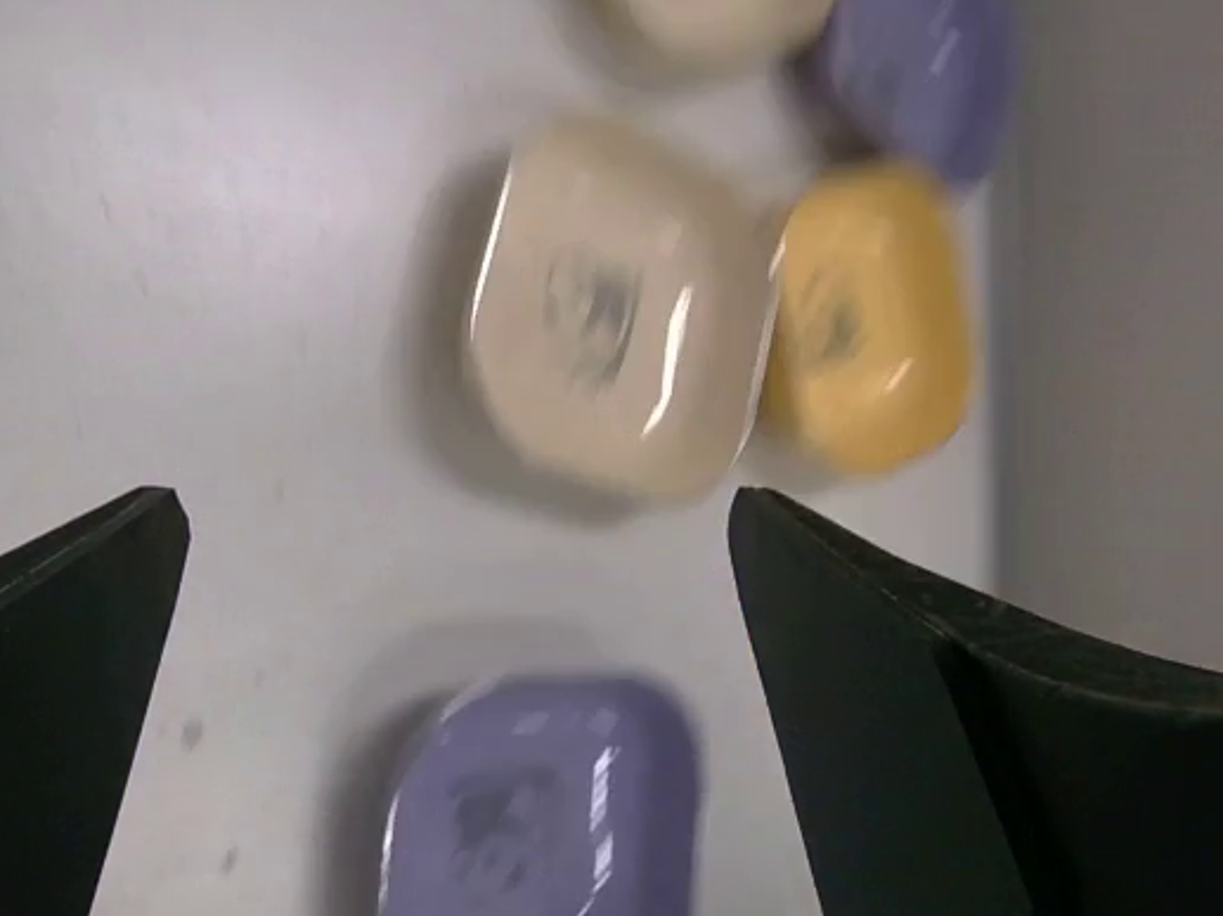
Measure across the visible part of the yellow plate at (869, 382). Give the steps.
True span ≈ 15.2 cm
Opposite edges: (858, 471), (895, 163)
Span in the image = √((895 − 858)² + (471 − 163)²) = 310 px
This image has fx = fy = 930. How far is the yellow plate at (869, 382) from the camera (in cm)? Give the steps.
Depth = focal length × true span / span in the image = 930 × 15.2 / 310 = 45.6 cm
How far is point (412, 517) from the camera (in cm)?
34.5
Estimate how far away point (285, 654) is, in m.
0.317
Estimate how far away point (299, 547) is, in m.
0.321
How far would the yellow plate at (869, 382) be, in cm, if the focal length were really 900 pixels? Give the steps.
Depth = focal length × true span / span in the image = 900 × 15.2 / 310 = 44.1 cm
